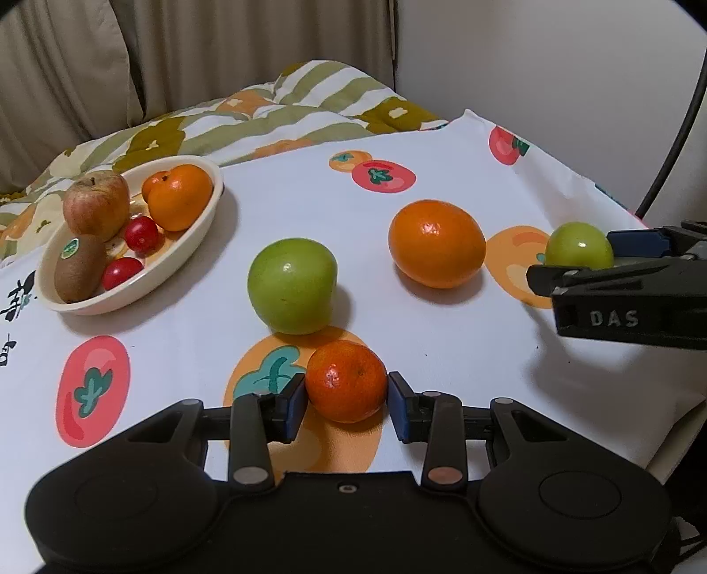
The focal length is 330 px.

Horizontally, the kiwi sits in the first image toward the left.
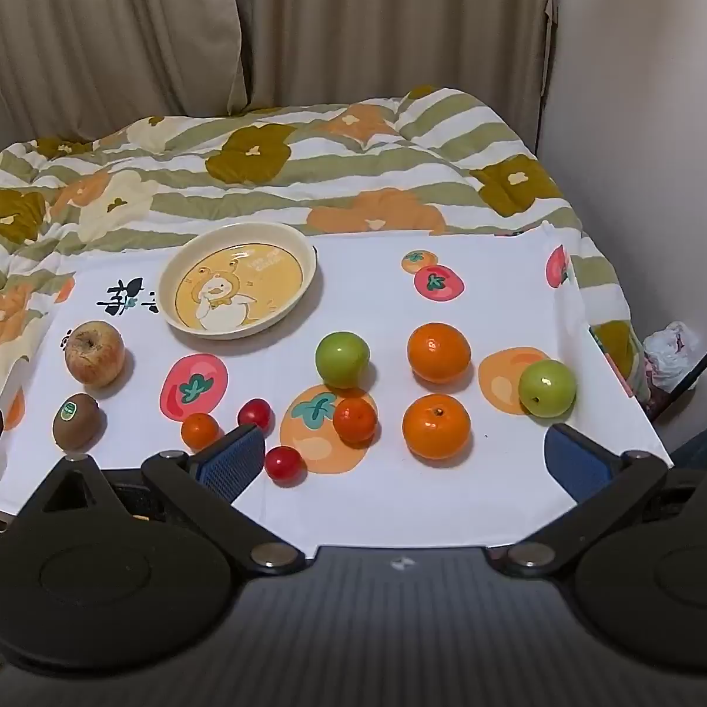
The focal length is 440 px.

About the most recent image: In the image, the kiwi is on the left.
